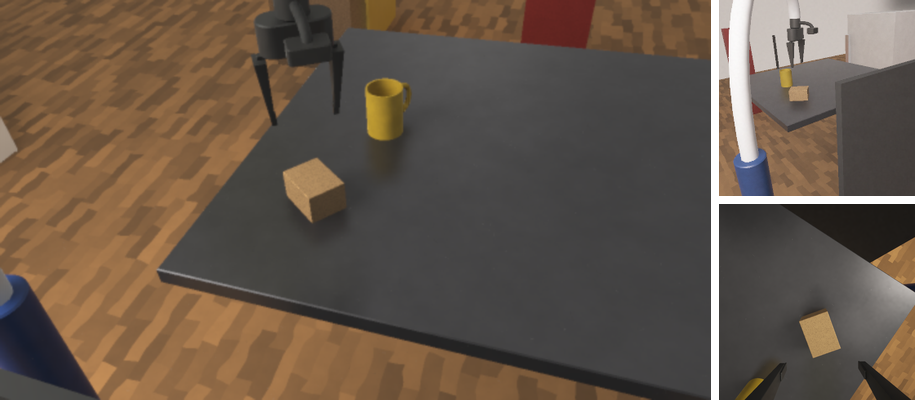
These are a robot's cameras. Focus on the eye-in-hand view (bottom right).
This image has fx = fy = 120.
Could you estimate how far the box at (819, 333) is from the camera? No need to be exact. Say it as you would aloud. twenty-five centimetres
Quick sanity check: pixel (773, 244) more than 39 centimetres out from the camera? no
From this vantage point, how far off is pixel (805, 353)? No need to be exact. Say it as you would aloud. thirty-one centimetres
What distance is pixel (833, 387) from the camera at? No need to be exact. Say it as you would aloud. thirty-one centimetres
Where along the depth axis is pixel (732, 305), counting from the camera? No need to be exact. Say it as you would aloud. thirty centimetres
